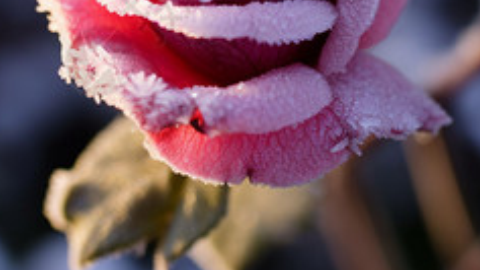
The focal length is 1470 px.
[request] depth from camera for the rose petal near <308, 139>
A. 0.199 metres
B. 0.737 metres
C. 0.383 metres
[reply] A.
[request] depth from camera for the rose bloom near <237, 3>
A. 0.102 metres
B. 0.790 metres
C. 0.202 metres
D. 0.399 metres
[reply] C.
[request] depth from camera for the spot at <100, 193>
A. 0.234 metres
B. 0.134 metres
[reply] A.
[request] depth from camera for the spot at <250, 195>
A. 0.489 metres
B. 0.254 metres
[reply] B.
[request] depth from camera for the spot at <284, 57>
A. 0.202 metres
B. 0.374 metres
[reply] A.
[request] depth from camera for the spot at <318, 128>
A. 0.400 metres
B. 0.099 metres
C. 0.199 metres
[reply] C.
